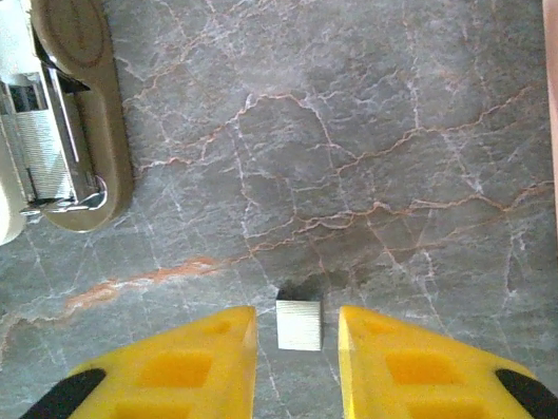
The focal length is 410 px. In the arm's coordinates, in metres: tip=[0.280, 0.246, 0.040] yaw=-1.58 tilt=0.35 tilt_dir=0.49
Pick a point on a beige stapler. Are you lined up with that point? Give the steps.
Beige stapler: at (41, 139)
Going straight down, the gripper lands at: (313, 282)
Gap right in the picture ≈ -0.065 m
Gap up in the picture ≈ 0.040 m
Picture right, in the arm's axes = (cos(yaw), sin(yaw)) = (cos(-1.58), sin(-1.58)) = (-0.009, -1.000)
Picture up, in the arm's axes = (-sin(yaw), cos(yaw)) = (1.000, -0.009)
Move = gap right * picture right + gap up * picture up = -0.065 * (-0.009, -1.000) + 0.040 * (1.000, -0.009) = (0.041, 0.065) m
Target = tip + move = (0.280, 0.246) + (0.041, 0.065) = (0.321, 0.311) m
Length of the move = sqrt(0.041^2 + 0.065^2) = 0.077 m
Lined up (within 0.02 m)? 0.077 >= 0.02, so no
